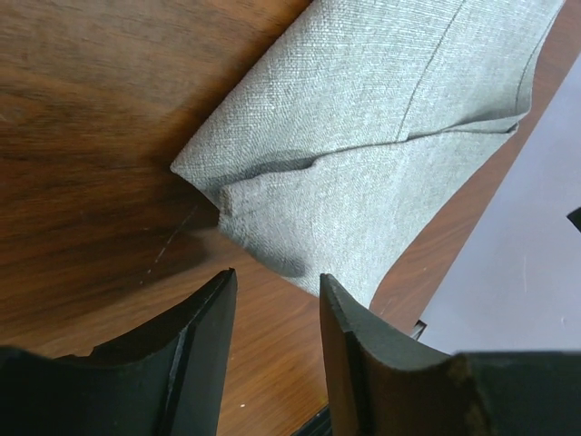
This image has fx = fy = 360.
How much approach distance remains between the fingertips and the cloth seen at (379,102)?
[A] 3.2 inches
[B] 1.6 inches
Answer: [A]
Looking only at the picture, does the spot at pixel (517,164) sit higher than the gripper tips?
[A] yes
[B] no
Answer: [A]
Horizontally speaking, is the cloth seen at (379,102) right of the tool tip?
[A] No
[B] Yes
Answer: [B]
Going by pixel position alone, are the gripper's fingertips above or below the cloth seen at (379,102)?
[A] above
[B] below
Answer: [B]
